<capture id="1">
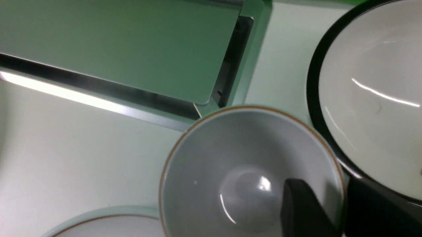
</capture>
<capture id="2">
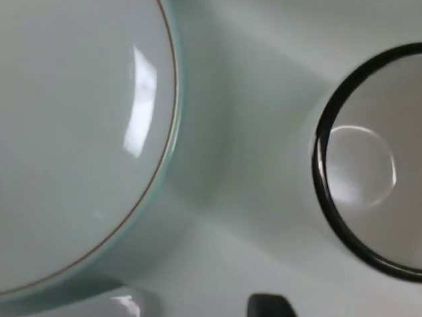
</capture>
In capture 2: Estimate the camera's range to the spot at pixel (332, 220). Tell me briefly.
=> It's 19.7 cm away.
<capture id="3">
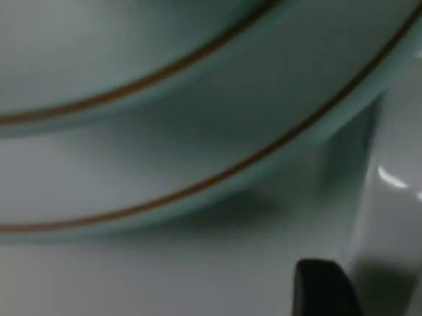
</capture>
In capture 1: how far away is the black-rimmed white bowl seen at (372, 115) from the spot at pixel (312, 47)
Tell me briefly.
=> Looks like 6.2 cm.
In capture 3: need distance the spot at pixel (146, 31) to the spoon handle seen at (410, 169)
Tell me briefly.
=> About 6.2 cm apart.
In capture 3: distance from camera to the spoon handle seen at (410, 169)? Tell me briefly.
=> 14.2 cm or so.
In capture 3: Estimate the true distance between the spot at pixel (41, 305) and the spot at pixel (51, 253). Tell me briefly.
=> Estimated: 1.2 cm.
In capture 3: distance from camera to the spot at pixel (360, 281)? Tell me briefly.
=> It's 14.7 cm away.
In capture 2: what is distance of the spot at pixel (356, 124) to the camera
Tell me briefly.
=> 27.2 cm from the camera.
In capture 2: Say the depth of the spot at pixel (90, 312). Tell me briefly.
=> The depth is 26.1 cm.
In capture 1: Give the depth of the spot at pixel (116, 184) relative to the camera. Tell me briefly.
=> I'd say 20.6 cm.
